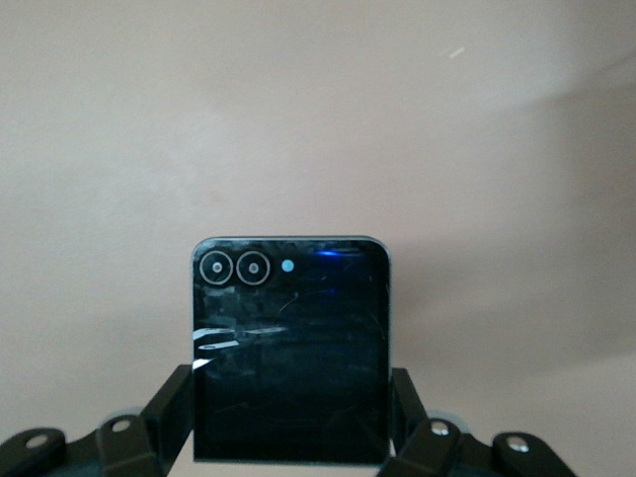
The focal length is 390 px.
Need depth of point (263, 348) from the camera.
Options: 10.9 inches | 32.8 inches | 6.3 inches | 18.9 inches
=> 6.3 inches
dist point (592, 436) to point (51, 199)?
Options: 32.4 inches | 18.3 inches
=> 18.3 inches
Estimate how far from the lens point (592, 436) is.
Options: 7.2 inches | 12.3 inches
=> 12.3 inches
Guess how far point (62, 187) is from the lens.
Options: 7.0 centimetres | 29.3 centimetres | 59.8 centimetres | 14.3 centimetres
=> 29.3 centimetres
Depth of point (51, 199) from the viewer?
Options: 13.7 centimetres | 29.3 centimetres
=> 29.3 centimetres
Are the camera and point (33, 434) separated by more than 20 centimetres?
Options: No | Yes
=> No
